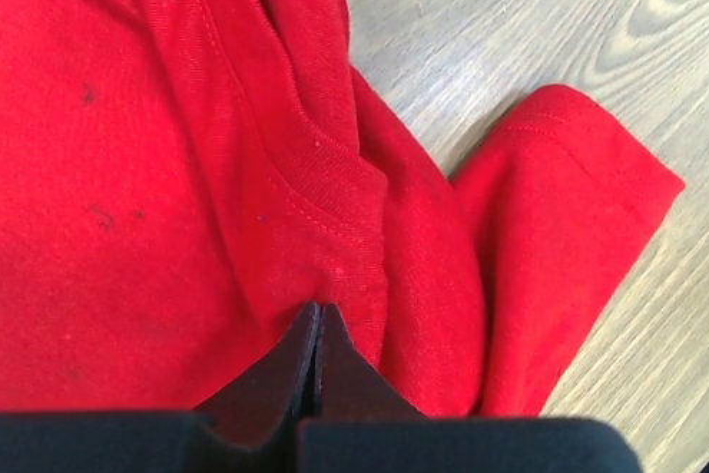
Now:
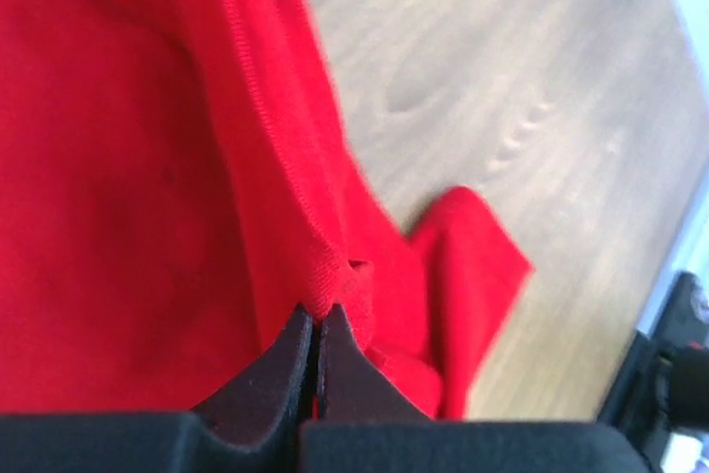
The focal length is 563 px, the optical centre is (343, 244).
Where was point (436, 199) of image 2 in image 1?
[513, 106]
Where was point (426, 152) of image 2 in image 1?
[500, 30]
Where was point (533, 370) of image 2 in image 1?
[664, 333]
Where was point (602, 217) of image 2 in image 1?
out of view
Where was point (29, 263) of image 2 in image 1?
out of view
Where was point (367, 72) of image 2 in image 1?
out of view
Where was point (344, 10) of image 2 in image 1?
out of view
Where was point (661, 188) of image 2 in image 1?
out of view
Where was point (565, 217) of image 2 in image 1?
out of view
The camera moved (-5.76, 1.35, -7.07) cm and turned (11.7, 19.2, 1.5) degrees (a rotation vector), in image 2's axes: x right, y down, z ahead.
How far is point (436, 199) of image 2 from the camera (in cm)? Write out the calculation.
Match in image 1: (513, 106)
Lens distortion: small
Without the rotation = (513, 106) rotated by (-11.7, -19.2, -1.5) degrees = (315, 226)
Parallax in x = 315 − 436 = -121 px
Pixels from centre = 315 − 343 = -28 px
Depth = (focal length × move right − pixels from centre × move ahead) / parallax = (563 × (-5.76) − (-28) × (-7.07)) / (-121) = (-3242.88 − 197.96) / (-121) = -3440.84 / (-121) = 28.4 cm
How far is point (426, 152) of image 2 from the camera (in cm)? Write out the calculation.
Match in image 1: (500, 30)
Lens distortion: small
Without the rotation = (500, 30) rotated by (-11.7, -19.2, -1.5) degrees = (300, 158)
Parallax in x = 300 − 426 = -126 px
Pixels from centre = 300 − 343 = -43 px
Depth = (focal length × move right − pixels from centre × move ahead) / parallax = (563 × (-5.76) − (-43) × (-7.07)) / (-126) = (-3242.88 − 304.01) / (-126) = -3546.89 / (-126) = 28.1 cm
